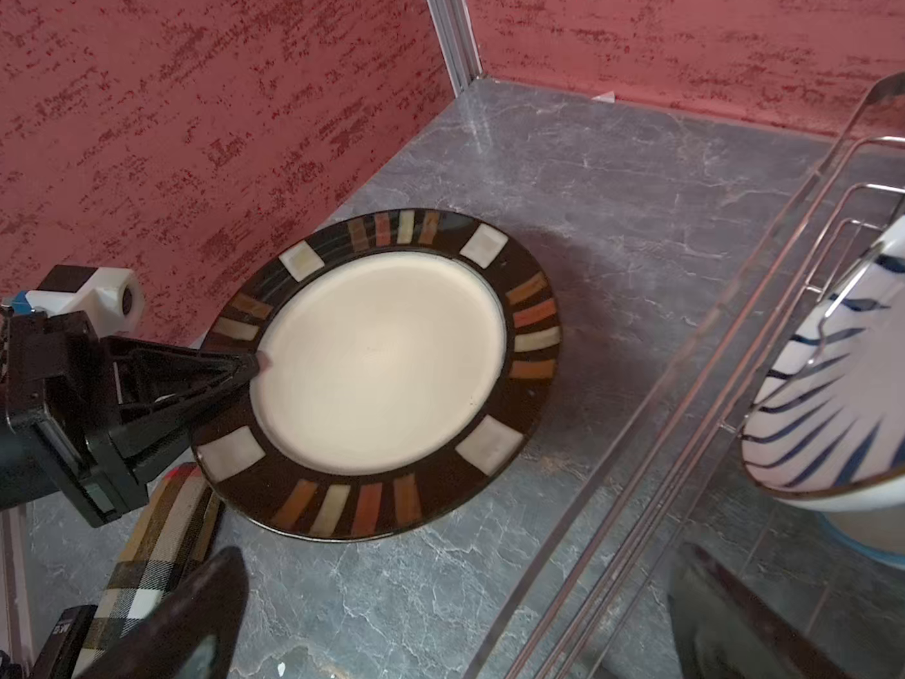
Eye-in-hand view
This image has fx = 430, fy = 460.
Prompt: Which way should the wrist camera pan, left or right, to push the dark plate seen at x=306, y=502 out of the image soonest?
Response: right

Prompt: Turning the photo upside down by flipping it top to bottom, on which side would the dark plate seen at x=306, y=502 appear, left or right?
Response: left

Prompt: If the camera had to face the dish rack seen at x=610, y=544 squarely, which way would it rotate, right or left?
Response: right

